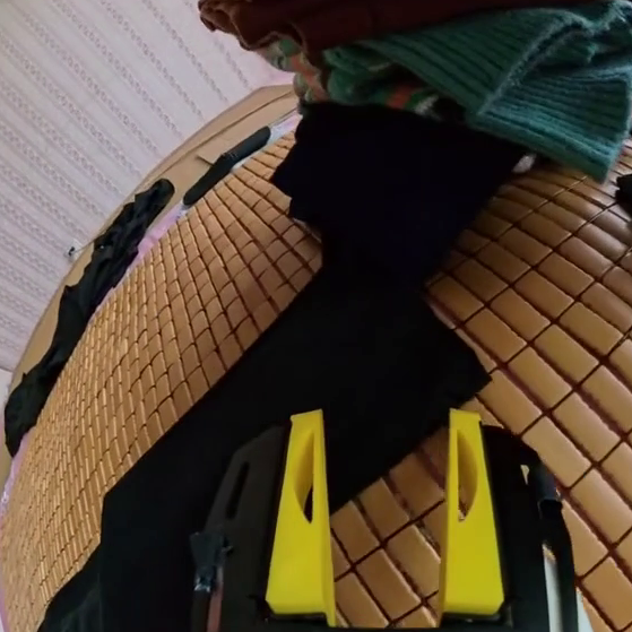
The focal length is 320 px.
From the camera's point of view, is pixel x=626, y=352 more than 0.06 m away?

Yes.

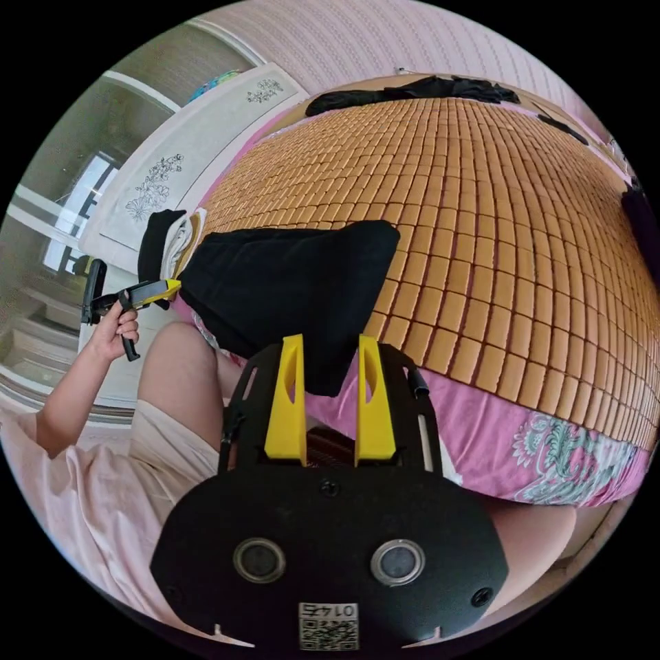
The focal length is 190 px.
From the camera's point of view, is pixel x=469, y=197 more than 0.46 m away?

No.

